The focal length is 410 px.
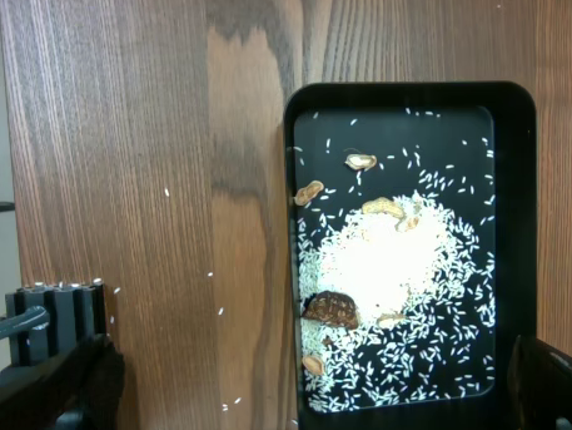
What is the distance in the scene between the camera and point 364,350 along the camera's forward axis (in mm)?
332

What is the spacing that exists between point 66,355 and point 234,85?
26.7cm

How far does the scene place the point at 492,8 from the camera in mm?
320

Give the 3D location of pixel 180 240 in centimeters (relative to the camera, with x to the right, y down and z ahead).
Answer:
(-8.1, 2.0, 32.4)

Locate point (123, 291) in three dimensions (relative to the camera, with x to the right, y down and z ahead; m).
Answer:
(-0.125, 0.059, 0.325)

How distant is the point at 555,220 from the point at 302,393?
0.858 ft

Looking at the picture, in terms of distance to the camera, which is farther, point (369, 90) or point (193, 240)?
point (193, 240)

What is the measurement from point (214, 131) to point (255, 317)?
0.496ft

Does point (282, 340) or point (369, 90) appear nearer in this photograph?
point (369, 90)

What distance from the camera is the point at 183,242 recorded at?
0.324m

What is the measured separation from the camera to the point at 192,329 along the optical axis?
329 mm

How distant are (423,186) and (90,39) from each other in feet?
0.914

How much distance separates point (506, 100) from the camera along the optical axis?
30.0cm

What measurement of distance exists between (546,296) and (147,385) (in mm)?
345

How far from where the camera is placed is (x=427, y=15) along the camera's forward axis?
12.55 inches

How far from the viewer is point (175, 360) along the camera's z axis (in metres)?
0.330

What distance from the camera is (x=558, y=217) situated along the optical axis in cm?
33.6

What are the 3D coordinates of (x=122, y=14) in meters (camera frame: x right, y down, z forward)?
(-0.122, -0.150, 0.310)

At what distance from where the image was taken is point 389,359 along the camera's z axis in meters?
0.334

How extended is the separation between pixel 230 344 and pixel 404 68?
0.263m

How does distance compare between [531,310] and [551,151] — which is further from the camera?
[551,151]
